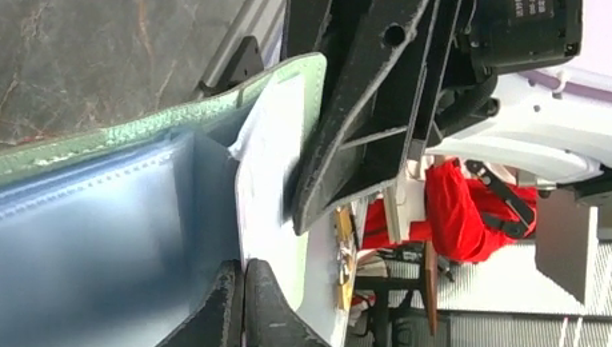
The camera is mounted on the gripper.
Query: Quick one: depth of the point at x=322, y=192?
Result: Depth: 8.1 in.
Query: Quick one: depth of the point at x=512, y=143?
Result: Depth: 18.0 in.
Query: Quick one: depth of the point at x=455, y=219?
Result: Depth: 58.8 in.
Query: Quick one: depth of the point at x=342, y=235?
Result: Depth: 35.8 in.
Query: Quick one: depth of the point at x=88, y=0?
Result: Depth: 12.3 in.
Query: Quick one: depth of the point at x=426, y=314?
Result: Depth: 141.4 in.
